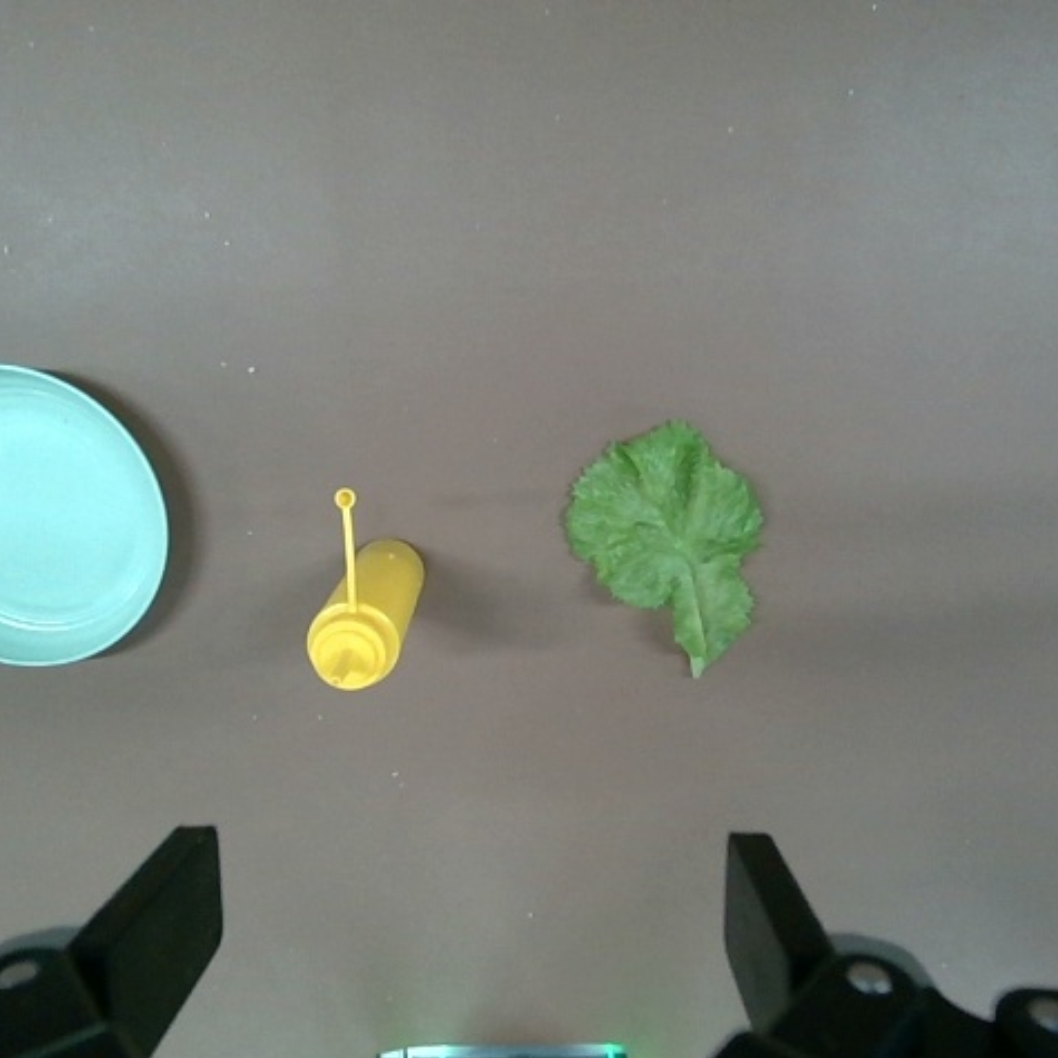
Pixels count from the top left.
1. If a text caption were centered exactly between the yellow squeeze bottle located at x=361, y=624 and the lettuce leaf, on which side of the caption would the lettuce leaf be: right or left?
right
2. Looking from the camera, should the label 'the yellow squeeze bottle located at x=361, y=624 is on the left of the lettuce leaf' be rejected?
no
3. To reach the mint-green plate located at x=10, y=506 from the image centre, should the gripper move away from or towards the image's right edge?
away from
